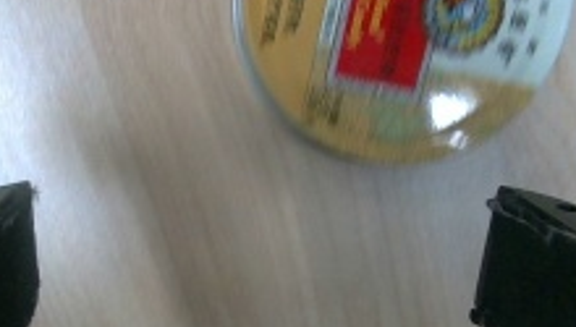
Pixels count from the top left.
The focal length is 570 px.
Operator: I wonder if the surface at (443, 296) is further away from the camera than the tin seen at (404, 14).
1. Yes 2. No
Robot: 1. Yes
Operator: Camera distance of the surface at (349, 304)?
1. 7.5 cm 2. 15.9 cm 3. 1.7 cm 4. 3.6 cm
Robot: 2. 15.9 cm
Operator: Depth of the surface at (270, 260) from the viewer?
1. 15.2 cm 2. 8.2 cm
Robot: 1. 15.2 cm
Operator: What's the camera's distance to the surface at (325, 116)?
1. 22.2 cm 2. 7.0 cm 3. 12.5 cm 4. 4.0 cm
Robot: 3. 12.5 cm
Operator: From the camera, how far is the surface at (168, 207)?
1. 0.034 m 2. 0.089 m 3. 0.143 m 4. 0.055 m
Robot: 3. 0.143 m
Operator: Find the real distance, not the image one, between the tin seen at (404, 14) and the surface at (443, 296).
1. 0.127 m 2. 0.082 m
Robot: 2. 0.082 m
